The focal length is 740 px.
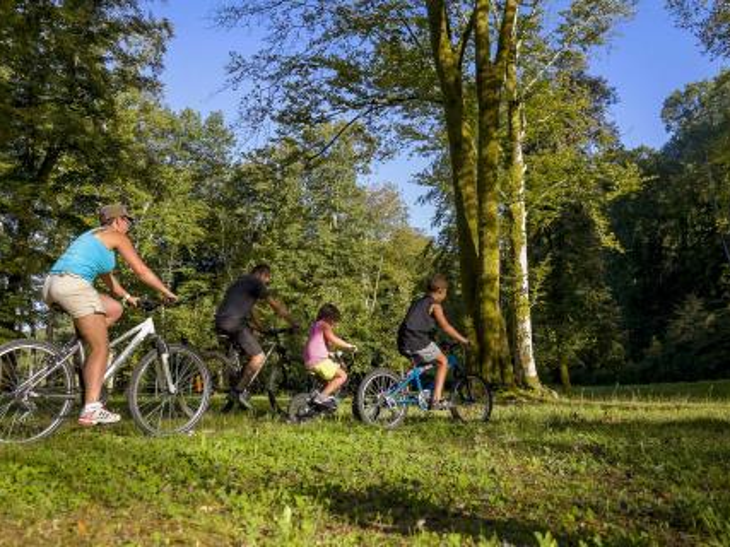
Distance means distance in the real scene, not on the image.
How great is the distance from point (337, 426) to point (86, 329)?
3.06 metres

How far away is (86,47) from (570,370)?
3379 cm

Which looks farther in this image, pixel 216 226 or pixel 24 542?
pixel 216 226

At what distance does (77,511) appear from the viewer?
4.53 m

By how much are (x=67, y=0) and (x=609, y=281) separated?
141 feet

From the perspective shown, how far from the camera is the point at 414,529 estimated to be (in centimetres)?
441

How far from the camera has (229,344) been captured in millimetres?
9890

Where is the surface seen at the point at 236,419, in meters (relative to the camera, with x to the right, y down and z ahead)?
(-1.54, 1.76, 9.03)

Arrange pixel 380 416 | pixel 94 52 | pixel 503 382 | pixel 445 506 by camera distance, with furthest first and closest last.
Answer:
pixel 94 52 → pixel 503 382 → pixel 380 416 → pixel 445 506

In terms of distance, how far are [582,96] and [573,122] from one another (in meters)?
0.85

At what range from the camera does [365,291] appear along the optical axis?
44.4m

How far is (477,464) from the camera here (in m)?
6.12

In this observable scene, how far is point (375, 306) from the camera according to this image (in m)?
46.2

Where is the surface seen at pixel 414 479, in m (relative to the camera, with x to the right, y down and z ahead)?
(0.38, 1.57, 5.62)

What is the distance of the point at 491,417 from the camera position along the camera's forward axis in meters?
10.1

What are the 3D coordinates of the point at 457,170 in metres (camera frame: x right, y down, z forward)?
(1.81, -2.02, 14.41)

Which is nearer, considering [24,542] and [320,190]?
[24,542]

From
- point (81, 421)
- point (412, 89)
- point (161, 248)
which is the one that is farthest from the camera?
point (161, 248)

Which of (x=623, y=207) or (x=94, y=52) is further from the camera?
(x=623, y=207)

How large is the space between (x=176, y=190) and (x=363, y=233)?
1338 centimetres

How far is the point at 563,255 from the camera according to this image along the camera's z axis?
40.9m

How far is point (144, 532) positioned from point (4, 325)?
21227 mm

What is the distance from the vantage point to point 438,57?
14.7 metres
